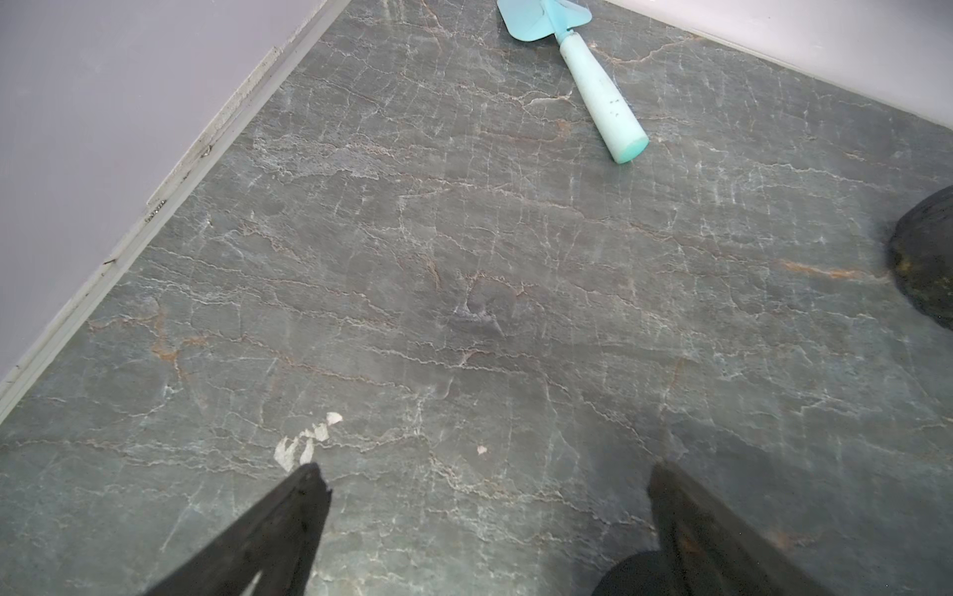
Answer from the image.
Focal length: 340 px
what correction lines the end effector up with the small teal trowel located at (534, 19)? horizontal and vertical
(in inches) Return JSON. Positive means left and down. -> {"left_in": -2, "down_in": -6}
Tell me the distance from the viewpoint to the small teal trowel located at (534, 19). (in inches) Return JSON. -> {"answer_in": 11}
